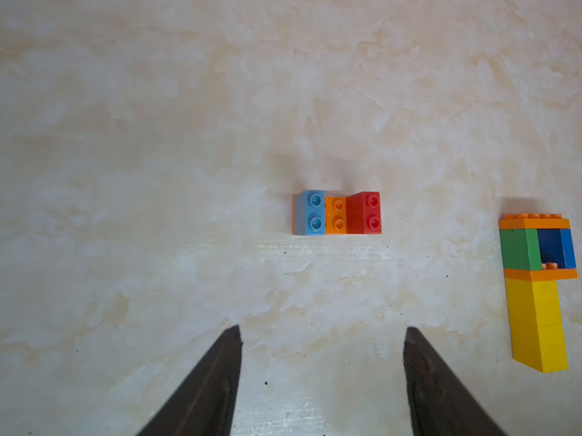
how far is the hand from the orange plate at pixel <541, 275> at the finger tips
Answer in cm. Leave out the unit.
Answer:
29.5
How far off is the smooth light-blue block at pixel <309, 202> from the hand's fingertips in cm? Leave out the unit.
Answer:
12.6
